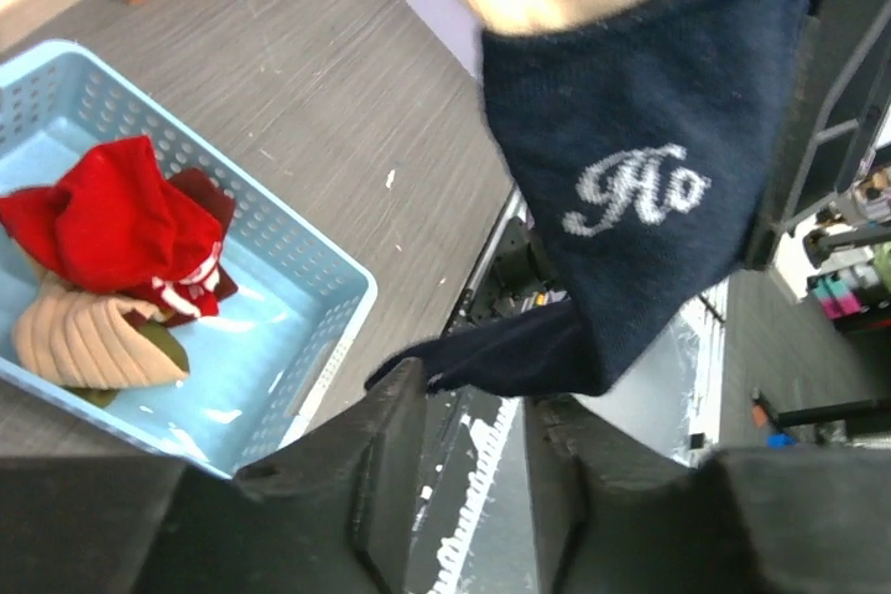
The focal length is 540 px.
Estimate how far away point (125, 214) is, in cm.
36.8
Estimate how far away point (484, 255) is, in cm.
71.8
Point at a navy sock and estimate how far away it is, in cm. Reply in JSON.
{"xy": [635, 104], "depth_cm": 9.5}
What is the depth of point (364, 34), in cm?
69.7
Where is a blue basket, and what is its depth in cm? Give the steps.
Position in the image: (52, 104)
Edges: (53, 404), (197, 135)
Apparent size = sqrt((197 - 53)**2 + (404 - 135)**2) = 305 px
Real size ~ 21.8 cm
Distance = focal length * real size / apparent size = 540 * 21.8 / 305 = 38.6 cm
